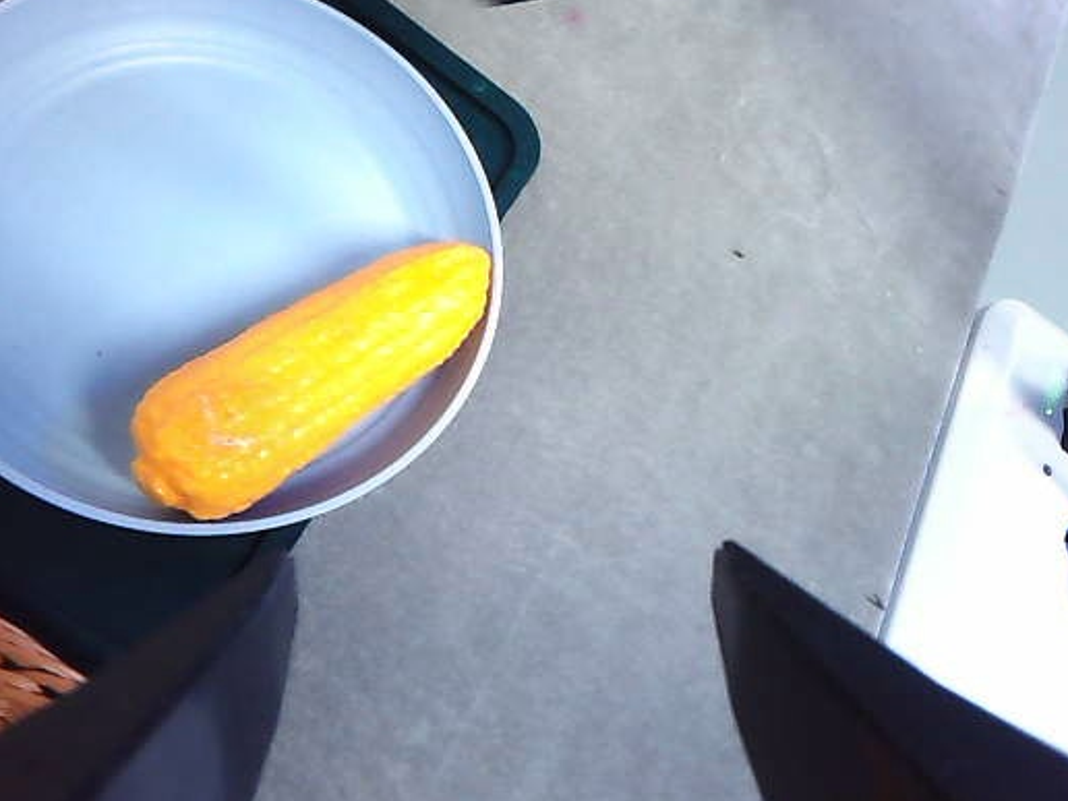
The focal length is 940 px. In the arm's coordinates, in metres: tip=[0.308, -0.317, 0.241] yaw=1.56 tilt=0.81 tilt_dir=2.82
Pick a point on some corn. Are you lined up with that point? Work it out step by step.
Corn: pixel (311, 379)
Where the gripper would land, going straight down: (315, 678)
Offset right in the picture ≈ -0.016 m
Offset up in the picture ≈ 0.080 m
Picture right, in the arm's axes = (cos(yaw), sin(yaw)) = (cos(1.56), sin(1.56)) = (0.011, 1.000)
Picture up, in the arm's axes = (-sin(yaw), cos(yaw)) = (-1.000, 0.011)
Move = offset right × picture right + offset up × picture up = -0.016 × (0.011, 1.000) + 0.080 × (-1.000, 0.011) = (-0.080, -0.015) m
Goal = tip + move = (0.308, -0.317) + (-0.080, -0.015) = (0.228, -0.332) m
Distance to move = √((-0.080)² + (-0.015)²) = 0.081 m
Lined up (within 0.02 m)? 0.081 ≥ 0.02, so no
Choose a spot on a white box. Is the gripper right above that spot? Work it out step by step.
White box: pixel (1011, 512)
Where the gripper would land, going straight down: (315, 678)
Offset right in the picture ≈ 0.321 m
Offset up in the picture ≈ 0.080 m
Picture right, in the arm's axes = (cos(yaw), sin(yaw)) = (cos(1.56), sin(1.56)) = (0.011, 1.000)
Picture up, in the arm's axes = (-sin(yaw), cos(yaw)) = (-1.000, 0.011)
Move = offset right × picture right + offset up × picture up = 0.321 × (0.011, 1.000) + 0.080 × (-1.000, 0.011) = (-0.076, 0.322) m
Goal = tip + move = (0.308, -0.317) + (-0.076, 0.322) = (0.232, 0.005) m
Distance to move = √((-0.076)² + 0.322²) = 0.331 m
Lined up (within 0.02 m)? 0.331 ≥ 0.02, so no
